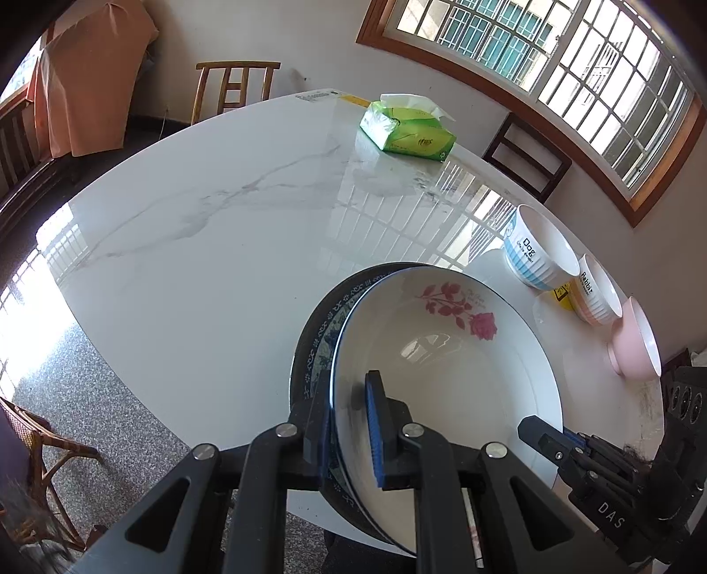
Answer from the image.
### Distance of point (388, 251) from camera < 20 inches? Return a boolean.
true

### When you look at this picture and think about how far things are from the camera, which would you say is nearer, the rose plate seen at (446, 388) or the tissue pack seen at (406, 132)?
the rose plate

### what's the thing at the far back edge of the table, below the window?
a green pack of tissues

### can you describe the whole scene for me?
a glossy white marble-look table fills most of the view, with plates near the gripper, a few bowls on the right and a green tissue pack toward the back. wooden chairs stand around it on a speckled grey floor. a wood-framed window with bars lets in daylight at the upper right.

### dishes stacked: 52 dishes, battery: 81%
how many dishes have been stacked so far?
52 dishes

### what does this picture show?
a robot gripper is at a big white table with dishes on it in a room with a barred window.

